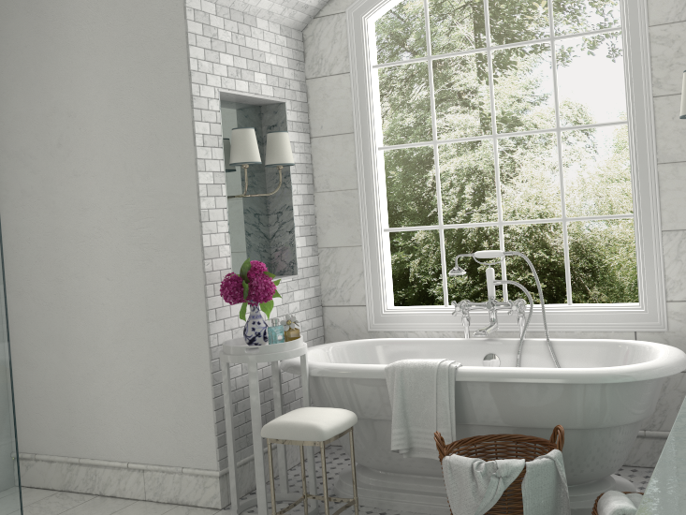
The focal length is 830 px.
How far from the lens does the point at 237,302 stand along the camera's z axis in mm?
4284

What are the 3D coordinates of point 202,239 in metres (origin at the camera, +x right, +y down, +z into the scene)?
(-0.74, -0.10, 4.41)

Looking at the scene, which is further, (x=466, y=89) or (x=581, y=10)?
(x=466, y=89)

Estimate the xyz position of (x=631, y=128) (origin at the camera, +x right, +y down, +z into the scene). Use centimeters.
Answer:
(159, -71, 449)

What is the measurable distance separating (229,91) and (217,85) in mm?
110

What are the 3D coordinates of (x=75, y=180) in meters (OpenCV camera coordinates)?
(-1.54, -0.45, 4.81)

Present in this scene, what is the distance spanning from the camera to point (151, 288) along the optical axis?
461 cm

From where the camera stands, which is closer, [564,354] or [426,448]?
[426,448]

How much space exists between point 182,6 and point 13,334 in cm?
227

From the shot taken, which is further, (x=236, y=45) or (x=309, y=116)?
(x=309, y=116)

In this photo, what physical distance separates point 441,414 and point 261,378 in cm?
133

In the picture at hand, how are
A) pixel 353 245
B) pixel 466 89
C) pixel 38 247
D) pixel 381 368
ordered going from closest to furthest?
pixel 381 368
pixel 38 247
pixel 353 245
pixel 466 89

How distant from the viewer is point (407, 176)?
10658mm

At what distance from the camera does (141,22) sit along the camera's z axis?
4.49 m

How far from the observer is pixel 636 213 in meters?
4.52

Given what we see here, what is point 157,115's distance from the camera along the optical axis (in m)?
4.49

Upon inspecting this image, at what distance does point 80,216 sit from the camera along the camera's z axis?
4.81m

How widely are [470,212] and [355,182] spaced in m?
5.21

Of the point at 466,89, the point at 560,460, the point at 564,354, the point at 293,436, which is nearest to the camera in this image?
the point at 560,460

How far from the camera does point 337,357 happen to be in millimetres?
4934

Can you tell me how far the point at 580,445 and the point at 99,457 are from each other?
2.72 meters

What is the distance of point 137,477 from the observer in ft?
15.6

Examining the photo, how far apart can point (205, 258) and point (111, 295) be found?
0.69 meters
